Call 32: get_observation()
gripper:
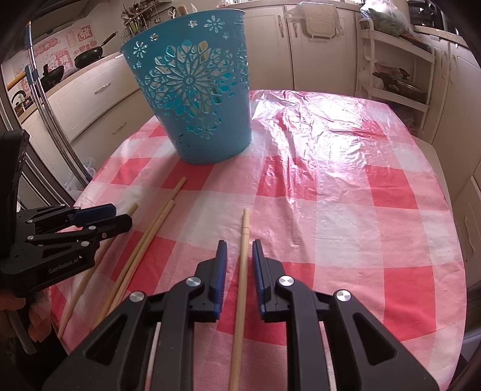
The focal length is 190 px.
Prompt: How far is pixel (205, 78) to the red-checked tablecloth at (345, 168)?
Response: 15.8 cm

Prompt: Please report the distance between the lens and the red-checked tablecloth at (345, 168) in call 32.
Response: 16.5 cm

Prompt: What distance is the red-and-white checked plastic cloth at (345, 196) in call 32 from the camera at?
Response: 14.5 cm

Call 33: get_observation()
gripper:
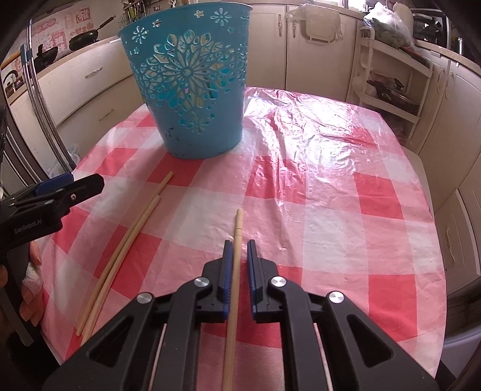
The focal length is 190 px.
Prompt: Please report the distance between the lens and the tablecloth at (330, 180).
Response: 16.8 cm

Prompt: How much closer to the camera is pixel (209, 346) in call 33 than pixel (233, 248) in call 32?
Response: 4.7 cm

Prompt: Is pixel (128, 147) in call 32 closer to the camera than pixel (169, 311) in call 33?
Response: No

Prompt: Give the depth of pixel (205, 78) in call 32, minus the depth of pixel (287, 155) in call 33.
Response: -6.4 cm

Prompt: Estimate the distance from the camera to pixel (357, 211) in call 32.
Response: 13.2 cm

